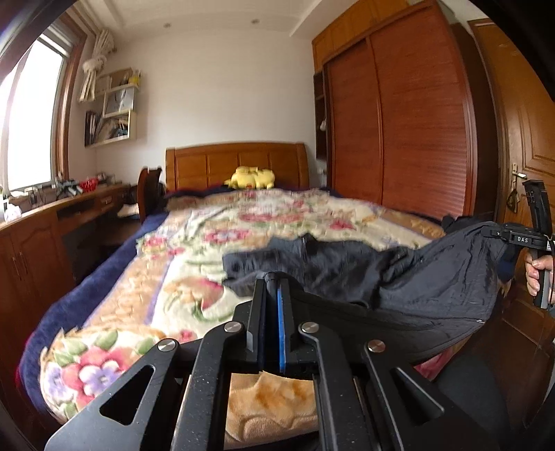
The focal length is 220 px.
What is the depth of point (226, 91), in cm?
176.2
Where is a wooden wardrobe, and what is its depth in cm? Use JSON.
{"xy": [403, 147], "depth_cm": 109.8}
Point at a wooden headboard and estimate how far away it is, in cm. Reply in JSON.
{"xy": [197, 166], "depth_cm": 184.3}
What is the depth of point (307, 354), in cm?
6.5
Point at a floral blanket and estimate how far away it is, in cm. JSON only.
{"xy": [170, 291], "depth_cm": 48.8}
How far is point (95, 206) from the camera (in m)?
1.167
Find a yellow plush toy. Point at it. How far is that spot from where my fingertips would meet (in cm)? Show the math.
Where the fingertips would meet: at (271, 291), depth ≈ 13.1 cm
Yellow plush toy: at (245, 177), depth ≈ 185.7 cm
Ahead = object depth - fingertip depth = 185.7 - 13.1 = 172.6 cm
Right of the fingertips ≈ -23.6 cm
Down from the fingertips ≈ -54.4 cm
Total distance = √(ahead² + right² + down²) = √(172.6² + (-23.6)² + (-54.4)²) = 182.5 cm
